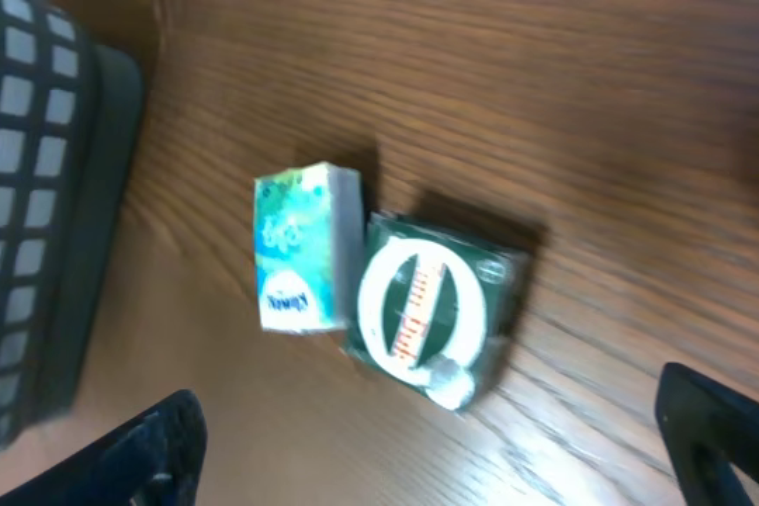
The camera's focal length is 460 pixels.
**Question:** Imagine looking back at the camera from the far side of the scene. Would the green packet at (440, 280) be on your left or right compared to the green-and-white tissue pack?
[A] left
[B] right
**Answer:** [A]

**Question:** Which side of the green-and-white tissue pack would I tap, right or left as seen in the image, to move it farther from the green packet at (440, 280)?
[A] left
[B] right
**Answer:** [B]

